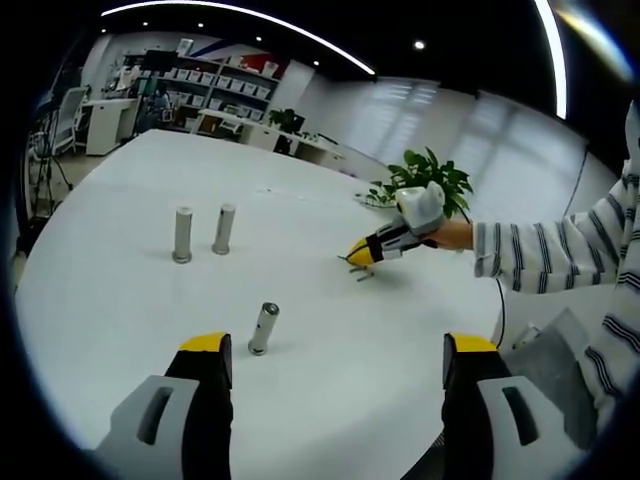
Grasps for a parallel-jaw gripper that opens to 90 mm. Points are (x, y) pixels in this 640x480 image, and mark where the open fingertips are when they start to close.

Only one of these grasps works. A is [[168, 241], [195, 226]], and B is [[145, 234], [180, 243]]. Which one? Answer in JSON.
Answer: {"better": "A", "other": "slips"}

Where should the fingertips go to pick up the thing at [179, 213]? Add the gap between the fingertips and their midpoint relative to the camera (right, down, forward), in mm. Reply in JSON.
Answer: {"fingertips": [[166, 233], [198, 235]], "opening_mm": 42, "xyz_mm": [-174, -12, 198]}

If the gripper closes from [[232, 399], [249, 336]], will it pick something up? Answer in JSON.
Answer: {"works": false, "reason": "finger_hits_object"}

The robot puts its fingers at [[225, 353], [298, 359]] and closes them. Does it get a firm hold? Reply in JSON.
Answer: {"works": false, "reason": "misses"}

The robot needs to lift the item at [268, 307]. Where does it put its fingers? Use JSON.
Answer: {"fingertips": [[244, 324], [281, 335]]}

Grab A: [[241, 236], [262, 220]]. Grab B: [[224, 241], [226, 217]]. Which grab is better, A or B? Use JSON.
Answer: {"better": "B", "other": "misses"}

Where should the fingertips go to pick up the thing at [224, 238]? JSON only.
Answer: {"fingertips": [[209, 225], [239, 231]]}

